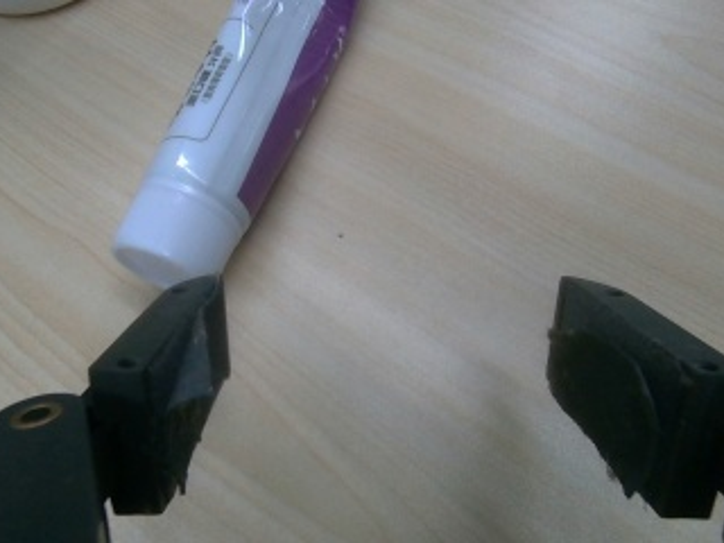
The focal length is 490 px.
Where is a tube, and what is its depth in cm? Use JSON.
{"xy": [261, 78], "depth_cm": 13.9}
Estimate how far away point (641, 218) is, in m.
0.144
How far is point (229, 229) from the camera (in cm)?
12.8
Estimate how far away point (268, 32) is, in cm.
14.4
